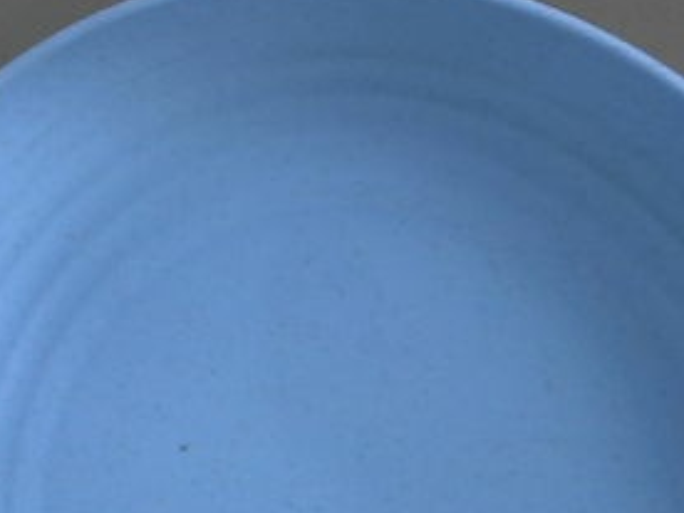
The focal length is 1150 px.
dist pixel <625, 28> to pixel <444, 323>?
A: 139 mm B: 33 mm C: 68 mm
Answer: C
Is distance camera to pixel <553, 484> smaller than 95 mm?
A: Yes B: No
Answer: B
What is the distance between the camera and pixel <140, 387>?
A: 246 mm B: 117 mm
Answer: A
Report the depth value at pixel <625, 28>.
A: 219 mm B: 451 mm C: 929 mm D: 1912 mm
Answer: A
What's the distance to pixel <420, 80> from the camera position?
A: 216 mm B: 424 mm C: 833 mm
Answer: A
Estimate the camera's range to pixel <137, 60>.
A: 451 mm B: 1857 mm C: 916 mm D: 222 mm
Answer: D
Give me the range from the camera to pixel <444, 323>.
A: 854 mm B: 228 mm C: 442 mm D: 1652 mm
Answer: B
